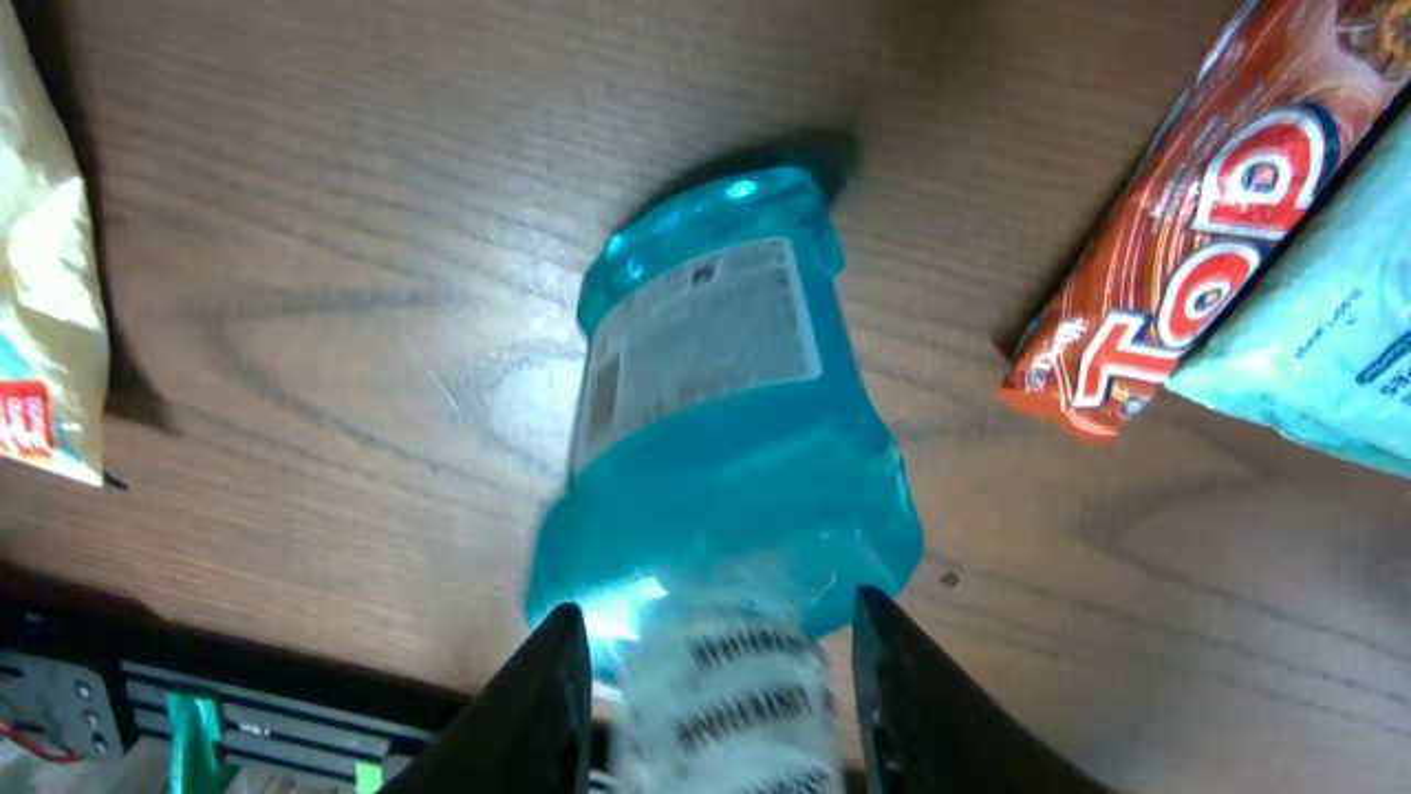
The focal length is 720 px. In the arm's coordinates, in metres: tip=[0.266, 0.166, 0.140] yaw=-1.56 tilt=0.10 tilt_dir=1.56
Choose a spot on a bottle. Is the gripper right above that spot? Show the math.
Bottle: pixel (717, 376)
Where the gripper would land: (713, 550)
Error right in the picture ≈ -0.003 m
Error up in the picture ≈ 0.015 m
Picture right, in the arm's axes = (cos(yaw), sin(yaw)) = (cos(-1.56), sin(-1.56)) = (0.011, -1.000)
Picture up, in the arm's axes = (-sin(yaw), cos(yaw)) = (1.000, 0.011)
Move = error right * picture right + error up * picture up = -0.003 * (0.011, -1.000) + 0.015 * (1.000, 0.011) = (0.015, 0.003) m
New position = tip + move = (0.266, 0.166) + (0.015, 0.003) = (0.281, 0.169) m
Length of the move = sqrt(0.015^2 + 0.003^2) = 0.015 m
Lined up (within 0.02 m)? 0.015 < 0.02, so yes
